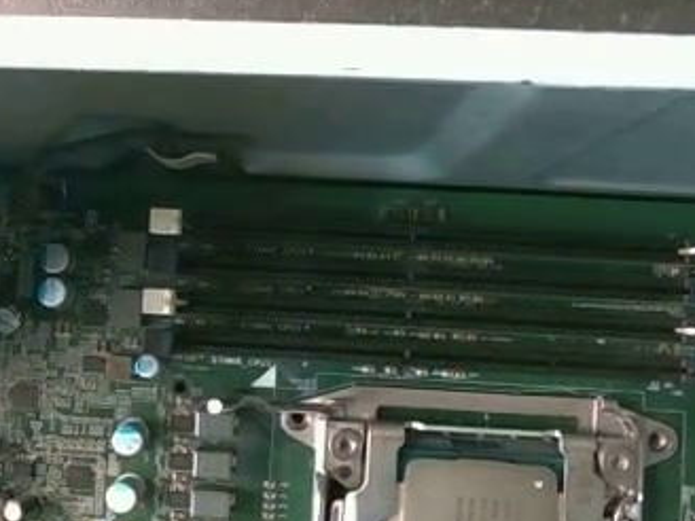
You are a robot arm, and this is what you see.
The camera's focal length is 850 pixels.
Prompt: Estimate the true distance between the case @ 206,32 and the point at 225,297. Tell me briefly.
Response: roughly 14.9 cm

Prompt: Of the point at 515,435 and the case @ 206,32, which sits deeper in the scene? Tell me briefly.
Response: The point at 515,435.

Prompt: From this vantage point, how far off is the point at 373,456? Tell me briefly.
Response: The point at 373,456 sits about 21.7 cm away.

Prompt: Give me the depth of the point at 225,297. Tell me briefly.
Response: About 22.3 cm.

